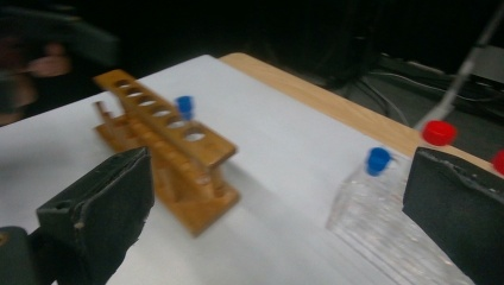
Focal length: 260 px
Could you tell me how far apart the red-capped vial near 438,132 and the blue-capped vial near 378,160 really are in inches?
Answer:
2.1
The blue-capped vial near 378,160 less wide than 0.4 inches?
Answer:
no
Is it the blue-capped vial near 378,160 or the wooden rack near 172,157 that's closer to the camera?
Answer:
blue-capped vial
